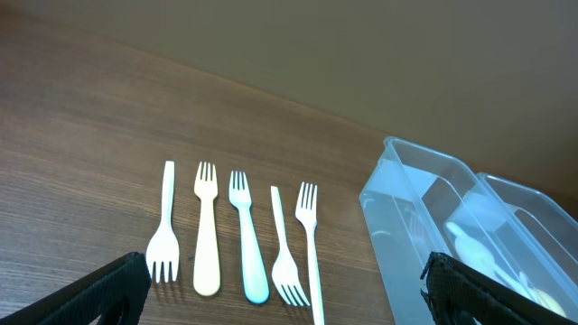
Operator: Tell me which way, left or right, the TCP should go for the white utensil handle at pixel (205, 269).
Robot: left
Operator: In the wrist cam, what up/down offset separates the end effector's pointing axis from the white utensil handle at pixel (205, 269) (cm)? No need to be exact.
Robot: down by 13 cm
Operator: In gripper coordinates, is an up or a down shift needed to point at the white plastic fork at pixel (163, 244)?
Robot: down
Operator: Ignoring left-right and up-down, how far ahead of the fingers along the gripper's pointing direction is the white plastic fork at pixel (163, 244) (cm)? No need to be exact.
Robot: 13 cm
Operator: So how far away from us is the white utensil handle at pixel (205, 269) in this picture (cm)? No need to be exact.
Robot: 26 cm
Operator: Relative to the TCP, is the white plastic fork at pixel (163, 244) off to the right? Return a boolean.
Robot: false
